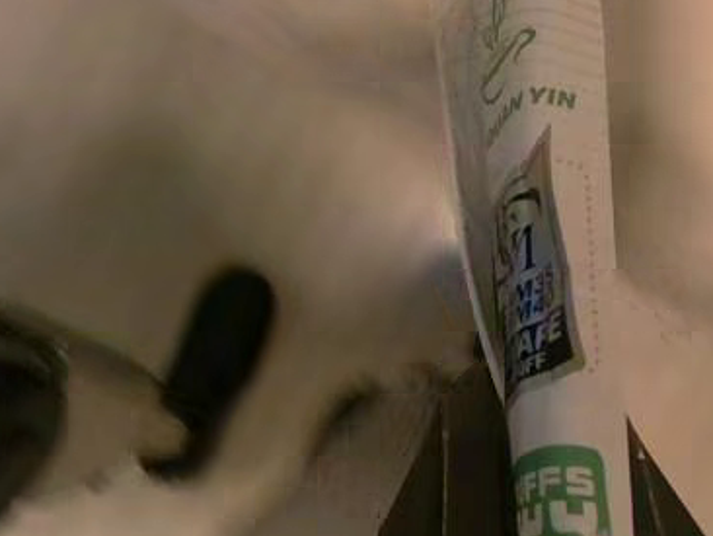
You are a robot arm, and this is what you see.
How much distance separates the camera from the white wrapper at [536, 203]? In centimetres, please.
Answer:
7.7
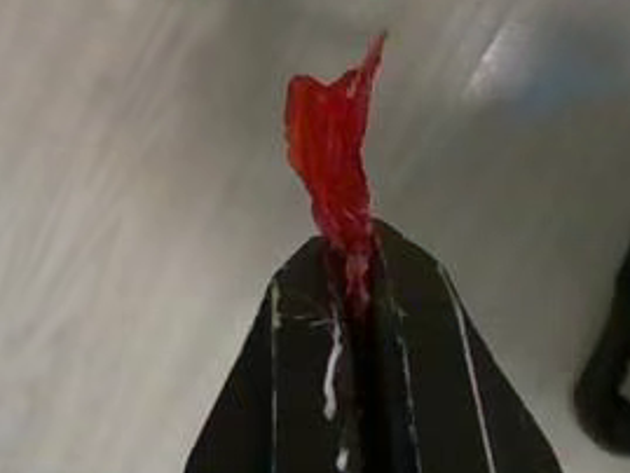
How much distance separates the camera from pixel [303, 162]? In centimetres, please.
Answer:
10.4
